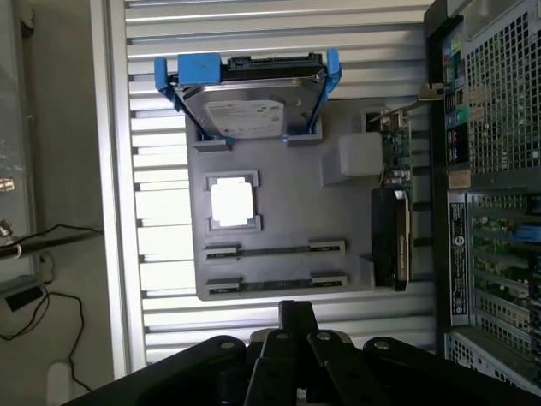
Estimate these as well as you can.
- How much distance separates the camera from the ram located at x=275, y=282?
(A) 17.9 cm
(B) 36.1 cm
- B
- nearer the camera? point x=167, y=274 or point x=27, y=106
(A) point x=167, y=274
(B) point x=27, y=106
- A
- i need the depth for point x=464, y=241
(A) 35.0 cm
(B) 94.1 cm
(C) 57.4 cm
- A
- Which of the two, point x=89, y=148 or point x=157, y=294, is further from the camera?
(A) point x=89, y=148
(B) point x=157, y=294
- A
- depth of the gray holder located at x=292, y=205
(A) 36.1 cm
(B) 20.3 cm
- A
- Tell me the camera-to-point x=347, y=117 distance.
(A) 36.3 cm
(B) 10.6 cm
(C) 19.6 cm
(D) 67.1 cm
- A
